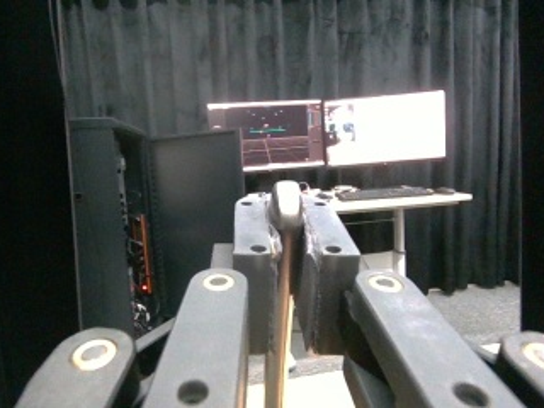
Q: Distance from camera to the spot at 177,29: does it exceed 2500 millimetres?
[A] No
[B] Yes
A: A
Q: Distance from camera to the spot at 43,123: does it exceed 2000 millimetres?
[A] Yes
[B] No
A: B
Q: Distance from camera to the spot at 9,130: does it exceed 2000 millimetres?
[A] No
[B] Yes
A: A
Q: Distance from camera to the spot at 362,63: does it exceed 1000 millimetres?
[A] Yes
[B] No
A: A
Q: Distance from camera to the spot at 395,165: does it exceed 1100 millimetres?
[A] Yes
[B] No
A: A
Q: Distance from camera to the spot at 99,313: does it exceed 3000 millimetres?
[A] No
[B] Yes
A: A
